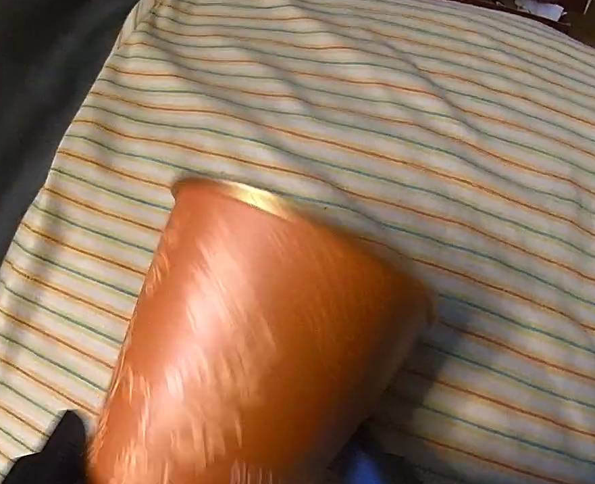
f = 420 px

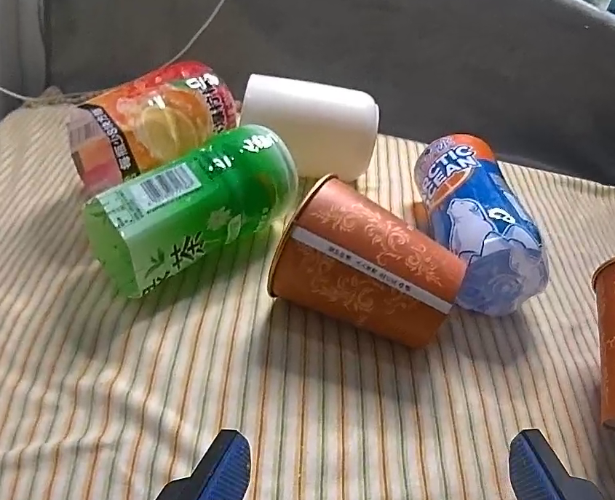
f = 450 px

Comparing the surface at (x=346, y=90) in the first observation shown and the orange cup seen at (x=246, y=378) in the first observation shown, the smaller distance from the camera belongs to the orange cup seen at (x=246, y=378) in the first observation shown.
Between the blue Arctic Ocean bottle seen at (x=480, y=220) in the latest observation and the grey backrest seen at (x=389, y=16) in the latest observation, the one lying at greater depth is the grey backrest.
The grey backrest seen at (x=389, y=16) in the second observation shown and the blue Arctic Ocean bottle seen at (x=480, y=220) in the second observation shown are 10.7 inches apart.
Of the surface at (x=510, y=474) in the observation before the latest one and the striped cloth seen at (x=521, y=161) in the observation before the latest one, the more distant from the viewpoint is the striped cloth seen at (x=521, y=161) in the observation before the latest one.
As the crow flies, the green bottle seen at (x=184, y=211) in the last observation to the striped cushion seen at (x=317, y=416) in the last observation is 4.7 inches.
